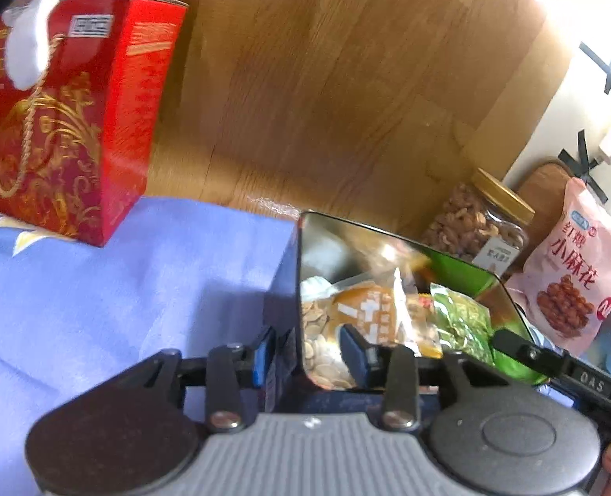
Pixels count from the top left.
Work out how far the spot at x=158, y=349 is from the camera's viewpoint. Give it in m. Roughly 0.162 m.
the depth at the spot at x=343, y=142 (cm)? Roughly 30.1 cm.
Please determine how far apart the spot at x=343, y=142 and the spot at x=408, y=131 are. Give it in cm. Roughly 7.4 cm.
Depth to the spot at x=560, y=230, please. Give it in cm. Roughly 31.9 cm.
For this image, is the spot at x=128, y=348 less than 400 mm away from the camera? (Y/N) Y.
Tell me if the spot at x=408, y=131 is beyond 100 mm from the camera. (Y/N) Y.
